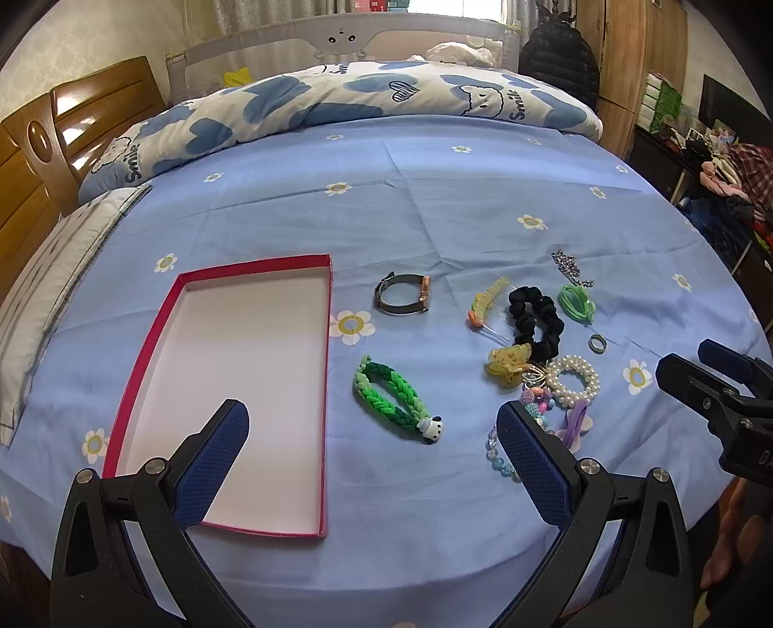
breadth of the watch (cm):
5.9
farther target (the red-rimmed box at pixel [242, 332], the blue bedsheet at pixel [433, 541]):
red-rimmed box
